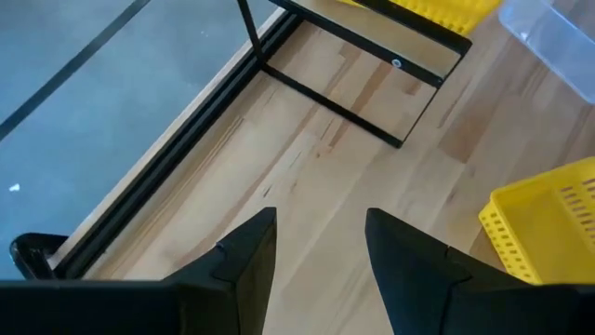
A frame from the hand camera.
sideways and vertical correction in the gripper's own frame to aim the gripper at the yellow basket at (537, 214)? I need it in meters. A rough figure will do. right by 0.24 m and down by 0.10 m
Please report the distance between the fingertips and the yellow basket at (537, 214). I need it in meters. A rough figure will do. about 0.32 m
